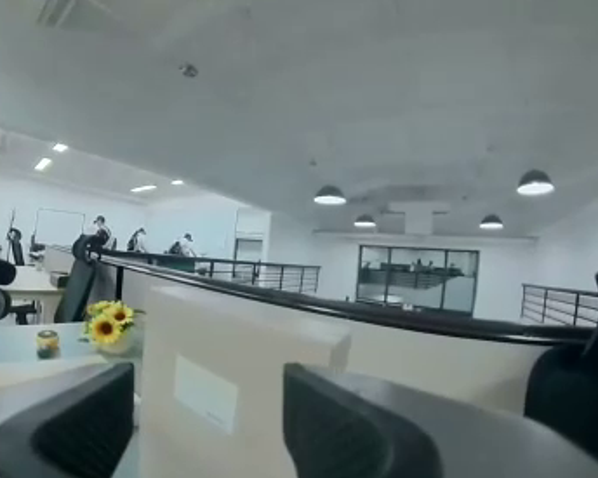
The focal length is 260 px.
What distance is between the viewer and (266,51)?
2.702 metres

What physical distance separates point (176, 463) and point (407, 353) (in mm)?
543

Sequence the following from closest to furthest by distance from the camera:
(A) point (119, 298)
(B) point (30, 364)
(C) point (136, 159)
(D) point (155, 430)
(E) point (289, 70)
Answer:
(D) point (155, 430), (B) point (30, 364), (A) point (119, 298), (C) point (136, 159), (E) point (289, 70)

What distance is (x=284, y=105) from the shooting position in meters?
3.678

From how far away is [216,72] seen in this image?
2.897 metres

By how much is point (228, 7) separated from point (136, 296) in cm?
281.2

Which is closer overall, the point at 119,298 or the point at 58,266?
the point at 119,298

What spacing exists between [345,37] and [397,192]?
443.9cm

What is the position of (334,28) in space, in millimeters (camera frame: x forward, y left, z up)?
(2454, -532, 2223)

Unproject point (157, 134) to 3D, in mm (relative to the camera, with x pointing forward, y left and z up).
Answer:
(2798, 1714, 1351)

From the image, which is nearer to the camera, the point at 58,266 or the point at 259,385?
the point at 259,385

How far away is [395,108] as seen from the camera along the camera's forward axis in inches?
148.62

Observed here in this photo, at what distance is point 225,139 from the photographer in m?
3.842

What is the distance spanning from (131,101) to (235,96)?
151.2cm

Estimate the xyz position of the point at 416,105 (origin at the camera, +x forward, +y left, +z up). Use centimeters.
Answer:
(366.7, -180.5, 188.6)

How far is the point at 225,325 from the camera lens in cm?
23.3

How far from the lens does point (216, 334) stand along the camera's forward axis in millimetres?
236

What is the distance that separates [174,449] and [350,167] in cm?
573.7

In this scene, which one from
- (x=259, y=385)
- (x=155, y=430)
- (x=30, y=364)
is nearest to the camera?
(x=259, y=385)

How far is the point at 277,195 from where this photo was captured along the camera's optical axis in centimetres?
547.5

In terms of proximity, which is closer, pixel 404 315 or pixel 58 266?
pixel 404 315

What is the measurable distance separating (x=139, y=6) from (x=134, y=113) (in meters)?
1.230

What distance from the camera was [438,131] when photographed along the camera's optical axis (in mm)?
4220
